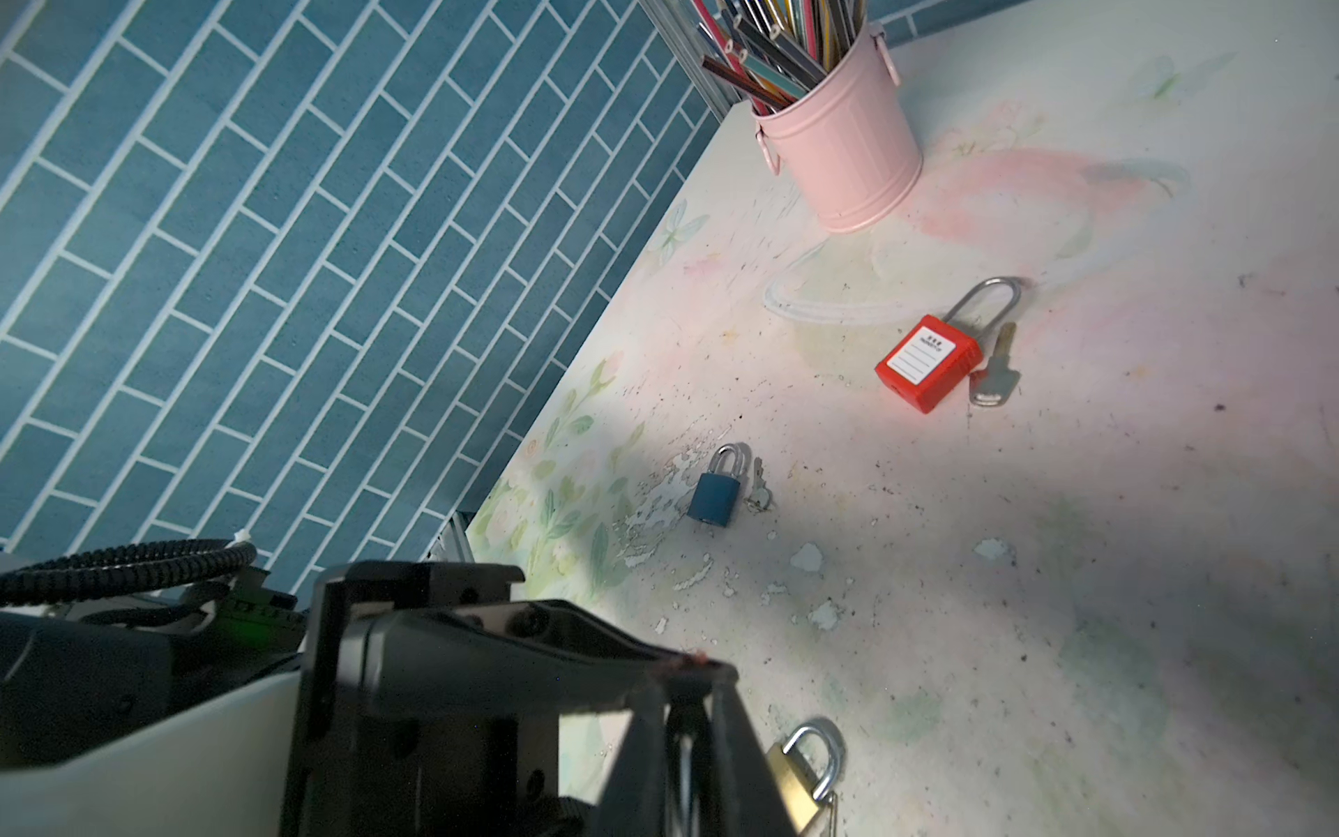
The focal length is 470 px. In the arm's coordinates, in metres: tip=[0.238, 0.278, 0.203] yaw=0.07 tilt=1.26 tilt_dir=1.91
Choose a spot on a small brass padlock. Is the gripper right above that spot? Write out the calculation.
Small brass padlock: pixel (806, 792)
Where the gripper would land: (954, 786)
Error right in the image ≈ -0.068 m
Error up in the image ≈ 0.002 m
Image right, in the arm's axes = (cos(yaw), sin(yaw)) = (cos(0.07), sin(0.07)) = (0.998, 0.070)
Image up, in the arm's axes = (-sin(yaw), cos(yaw)) = (-0.070, 0.998)
Move = error right × image right + error up × image up = -0.068 × (0.998, 0.070) + 0.002 × (-0.070, 0.998) = (-0.068, -0.003) m
New position = tip + move = (0.238, 0.278) + (-0.068, -0.003) = (0.170, 0.275) m
Distance to move = √((-0.068)² + (-0.003)²) = 0.068 m
Lined up (within 0.02 m)? 0.068 ≥ 0.02, so no
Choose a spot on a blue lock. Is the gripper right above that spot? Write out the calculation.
Blue lock: pixel (718, 486)
Where the gripper would land: (954, 786)
Error right in the image ≈ -0.101 m
Error up in the image ≈ 0.184 m
Image right, in the arm's axes = (cos(yaw), sin(yaw)) = (cos(0.07), sin(0.07)) = (0.998, 0.070)
Image up, in the arm's axes = (-sin(yaw), cos(yaw)) = (-0.070, 0.998)
Move = error right × image right + error up × image up = -0.101 × (0.998, 0.070) + 0.184 × (-0.070, 0.998) = (-0.114, 0.177) m
New position = tip + move = (0.238, 0.278) + (-0.114, 0.177) = (0.124, 0.455) m
Distance to move = √((-0.114)² + 0.177²) = 0.211 m
Lined up (within 0.02 m)? 0.211 ≥ 0.02, so no
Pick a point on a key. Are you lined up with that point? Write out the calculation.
Key: pixel (992, 381)
Where the gripper would land: (954, 786)
Error right in the image ≈ 0.085 m
Error up in the image ≈ 0.174 m
Image right, in the arm's axes = (cos(yaw), sin(yaw)) = (cos(0.07), sin(0.07)) = (0.998, 0.070)
Image up, in the arm's axes = (-sin(yaw), cos(yaw)) = (-0.070, 0.998)
Move = error right × image right + error up × image up = 0.085 × (0.998, 0.070) + 0.174 × (-0.070, 0.998) = (0.073, 0.180) m
New position = tip + move = (0.238, 0.278) + (0.073, 0.180) = (0.311, 0.458) m
Distance to move = √(0.073² + 0.180²) = 0.194 m
Lined up (within 0.02 m)? 0.194 ≥ 0.02, so no
